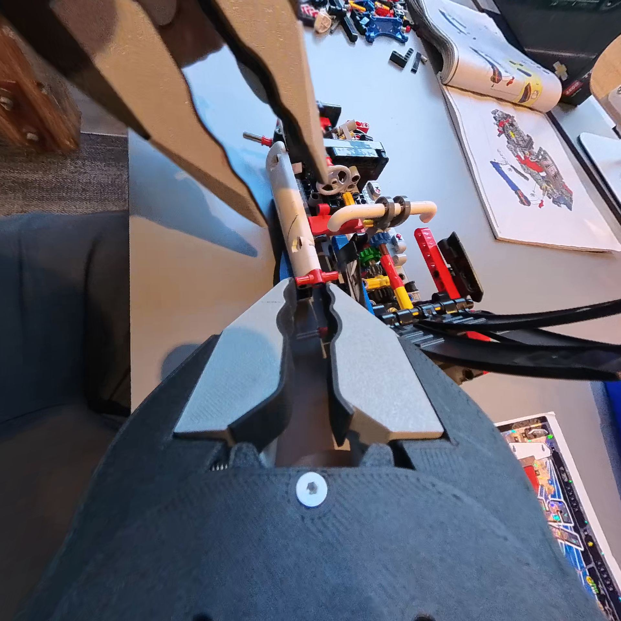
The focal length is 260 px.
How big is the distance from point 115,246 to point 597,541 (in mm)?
494

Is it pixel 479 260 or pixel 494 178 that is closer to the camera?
pixel 479 260

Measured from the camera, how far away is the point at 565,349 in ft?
0.27

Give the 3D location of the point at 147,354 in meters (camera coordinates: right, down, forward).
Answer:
(-0.095, 0.026, 0.152)

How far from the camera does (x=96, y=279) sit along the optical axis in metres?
0.27

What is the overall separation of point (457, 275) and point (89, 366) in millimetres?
337

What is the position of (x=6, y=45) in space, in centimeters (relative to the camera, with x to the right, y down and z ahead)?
(-75.7, -66.0, 64.9)

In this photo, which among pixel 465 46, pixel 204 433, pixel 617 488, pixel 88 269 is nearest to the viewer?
pixel 204 433

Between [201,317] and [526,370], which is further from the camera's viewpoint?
[201,317]

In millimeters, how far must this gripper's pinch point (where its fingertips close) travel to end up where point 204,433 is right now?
103

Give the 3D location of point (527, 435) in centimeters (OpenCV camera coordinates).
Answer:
(16.8, 9.7, 20.2)

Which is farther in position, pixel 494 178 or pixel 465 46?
pixel 465 46

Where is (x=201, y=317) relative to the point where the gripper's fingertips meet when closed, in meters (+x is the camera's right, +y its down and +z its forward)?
(-0.070, 0.019, 0.015)

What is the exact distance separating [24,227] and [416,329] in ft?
1.25

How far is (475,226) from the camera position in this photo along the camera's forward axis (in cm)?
27.4

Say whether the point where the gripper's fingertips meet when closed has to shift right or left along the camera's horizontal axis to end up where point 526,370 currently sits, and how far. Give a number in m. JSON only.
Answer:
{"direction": "right", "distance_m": 0.068}

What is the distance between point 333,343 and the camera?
0.09 metres

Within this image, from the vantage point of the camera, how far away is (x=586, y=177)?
38.2 centimetres

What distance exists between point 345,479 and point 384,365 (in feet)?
0.13

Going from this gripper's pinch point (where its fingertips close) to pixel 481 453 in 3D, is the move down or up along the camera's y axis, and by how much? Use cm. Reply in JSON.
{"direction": "down", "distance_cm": 4.7}

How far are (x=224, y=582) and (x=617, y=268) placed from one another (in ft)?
1.60

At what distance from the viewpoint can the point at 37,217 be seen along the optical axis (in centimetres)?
27.8

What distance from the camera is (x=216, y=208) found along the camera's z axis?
199 mm

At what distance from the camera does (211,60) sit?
9.98 inches

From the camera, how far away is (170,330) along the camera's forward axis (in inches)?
6.30

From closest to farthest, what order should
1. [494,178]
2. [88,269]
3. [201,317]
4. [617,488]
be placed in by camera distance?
[201,317] < [617,488] < [88,269] < [494,178]

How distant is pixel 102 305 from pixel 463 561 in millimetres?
336
